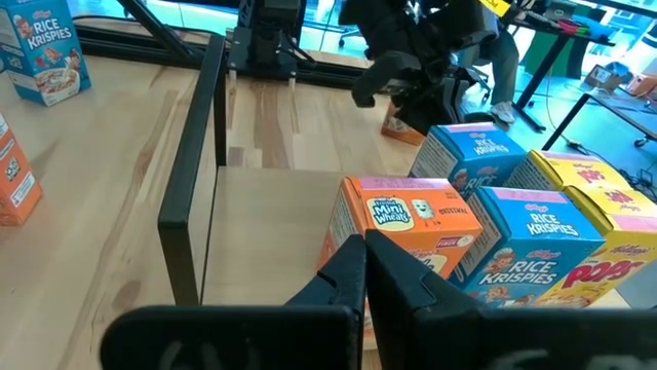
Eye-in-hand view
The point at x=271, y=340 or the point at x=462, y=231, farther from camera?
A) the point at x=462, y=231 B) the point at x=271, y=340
A
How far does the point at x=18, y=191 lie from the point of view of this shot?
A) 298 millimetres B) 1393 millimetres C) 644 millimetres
A
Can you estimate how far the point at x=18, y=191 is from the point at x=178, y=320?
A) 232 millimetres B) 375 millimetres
B
